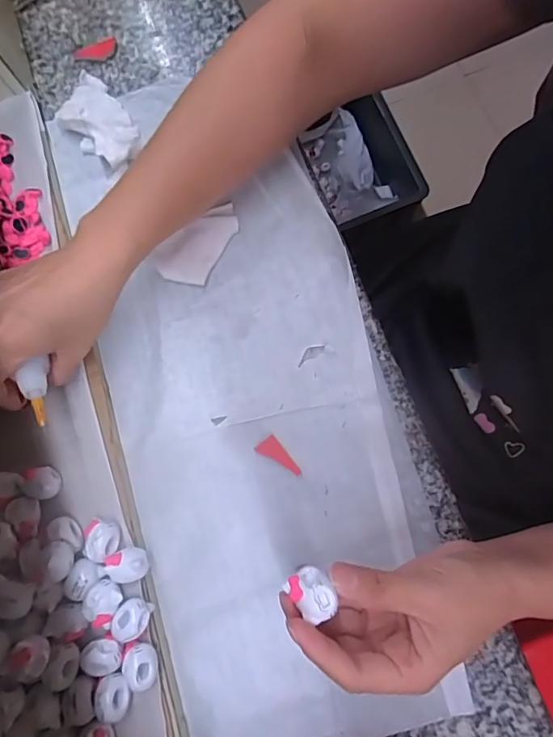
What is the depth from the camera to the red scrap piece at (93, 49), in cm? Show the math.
Edges: (75, 58), (117, 43)
True span across the view ≈ 4.0 cm
Span in pixels = √((117 - 75)² + (58 - 43)²) = 45 px
Focal length ≈ 490 px
Depth = focal length · true span / span in pixels = 490 · 4.0 / 45 = 43.6 cm
